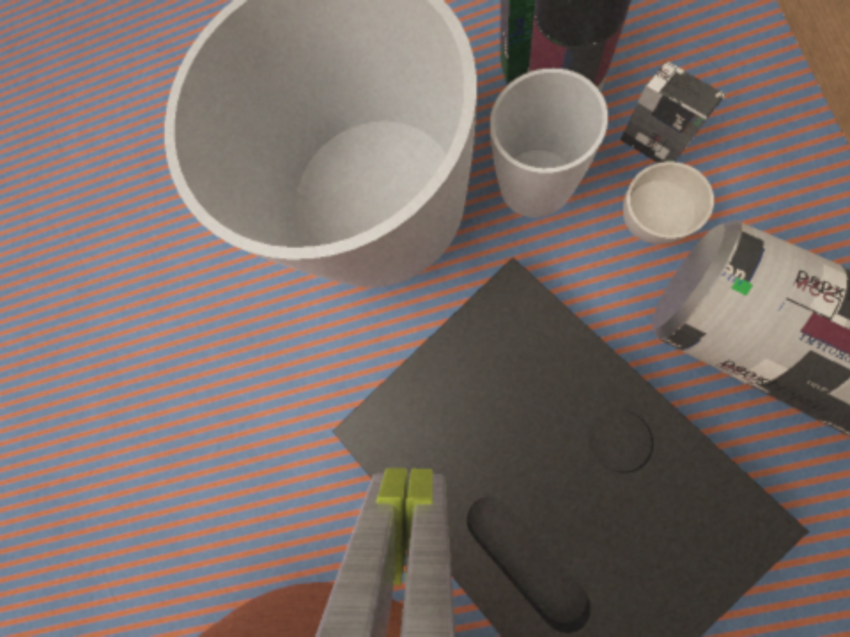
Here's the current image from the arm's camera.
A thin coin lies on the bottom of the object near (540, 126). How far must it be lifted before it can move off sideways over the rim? Roughly 62 millimetres.
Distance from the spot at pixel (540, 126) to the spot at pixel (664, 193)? Roughly 84 millimetres.
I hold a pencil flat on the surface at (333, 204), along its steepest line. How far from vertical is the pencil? Roughly 90 degrees.
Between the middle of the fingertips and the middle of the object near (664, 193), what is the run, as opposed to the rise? Roughly 188 millimetres.
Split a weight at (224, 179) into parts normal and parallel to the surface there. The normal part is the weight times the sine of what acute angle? Roughly 6 degrees.
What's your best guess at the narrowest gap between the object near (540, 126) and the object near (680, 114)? Roughly 30 millimetres.
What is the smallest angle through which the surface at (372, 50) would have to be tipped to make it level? Roughly 83 degrees.
